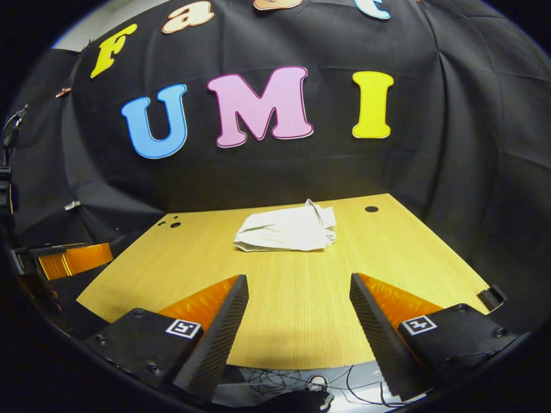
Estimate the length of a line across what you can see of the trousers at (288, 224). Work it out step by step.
Actual size ≈ 30.1 cm
Edges: (241, 226), (335, 224)
Size in pixels = √((335 − 241)² + (226 − 224)²) = 94 px
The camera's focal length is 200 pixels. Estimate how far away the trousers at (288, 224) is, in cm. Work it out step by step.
Distance = focal length × actual size ÷ size in pixels = 200 × 30.1 ÷ 94 = 64.0 cm
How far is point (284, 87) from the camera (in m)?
0.635
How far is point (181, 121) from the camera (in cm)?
63.4
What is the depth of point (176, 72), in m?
0.536
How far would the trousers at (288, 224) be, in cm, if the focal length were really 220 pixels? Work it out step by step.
Distance = focal length × actual size ÷ size in pixels = 220 × 30.1 ÷ 94 = 70.4 cm
